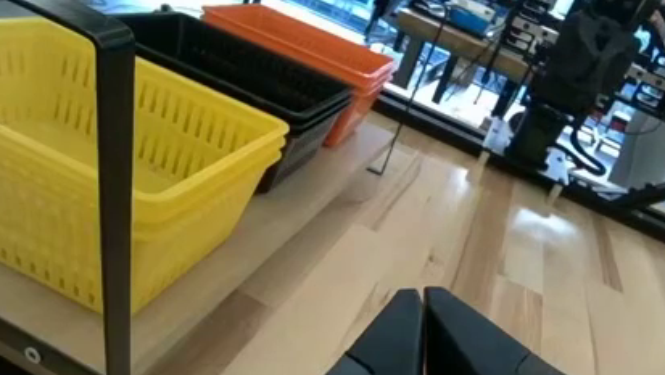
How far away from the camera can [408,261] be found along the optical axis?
1.395 ft

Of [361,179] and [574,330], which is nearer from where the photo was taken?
[574,330]

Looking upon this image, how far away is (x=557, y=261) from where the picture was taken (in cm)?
51.4

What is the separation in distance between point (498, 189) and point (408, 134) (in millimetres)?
148

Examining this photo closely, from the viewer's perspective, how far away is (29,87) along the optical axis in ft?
0.975

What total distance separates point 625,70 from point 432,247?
271 mm

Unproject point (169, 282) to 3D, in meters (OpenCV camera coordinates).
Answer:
(-0.079, 0.047, 0.261)

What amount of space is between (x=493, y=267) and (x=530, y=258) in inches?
2.56

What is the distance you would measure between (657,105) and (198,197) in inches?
19.85

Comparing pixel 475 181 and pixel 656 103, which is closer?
pixel 656 103

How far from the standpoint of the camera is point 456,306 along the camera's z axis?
9.2 cm

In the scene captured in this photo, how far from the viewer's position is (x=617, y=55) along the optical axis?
500 millimetres

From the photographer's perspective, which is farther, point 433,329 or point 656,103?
point 656,103

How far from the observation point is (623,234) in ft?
2.135

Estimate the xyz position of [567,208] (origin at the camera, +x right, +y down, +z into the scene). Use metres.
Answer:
(0.309, 0.027, 0.660)

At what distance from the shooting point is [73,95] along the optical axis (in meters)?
0.306

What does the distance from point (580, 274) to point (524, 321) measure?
145mm

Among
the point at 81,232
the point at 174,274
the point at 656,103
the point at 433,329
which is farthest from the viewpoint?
the point at 656,103

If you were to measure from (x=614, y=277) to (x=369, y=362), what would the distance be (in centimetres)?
54.2

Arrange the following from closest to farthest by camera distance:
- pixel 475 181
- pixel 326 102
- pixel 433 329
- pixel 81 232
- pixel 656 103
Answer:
pixel 433 329 < pixel 81 232 < pixel 326 102 < pixel 656 103 < pixel 475 181

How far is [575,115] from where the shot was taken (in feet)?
2.182

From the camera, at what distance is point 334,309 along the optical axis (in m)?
0.342

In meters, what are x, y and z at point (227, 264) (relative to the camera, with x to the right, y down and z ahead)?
(-0.060, 0.045, 0.307)
